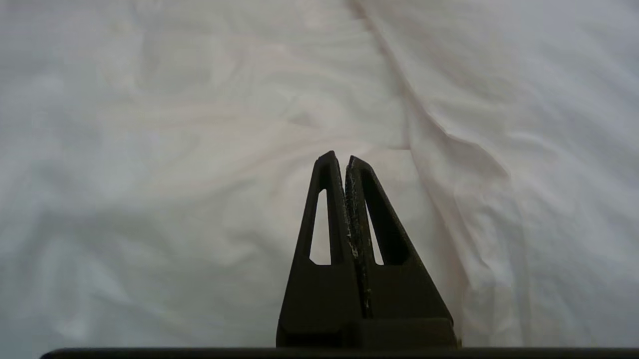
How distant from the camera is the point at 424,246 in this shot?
0.25 meters

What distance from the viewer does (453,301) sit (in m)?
0.23

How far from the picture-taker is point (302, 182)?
30.0 centimetres
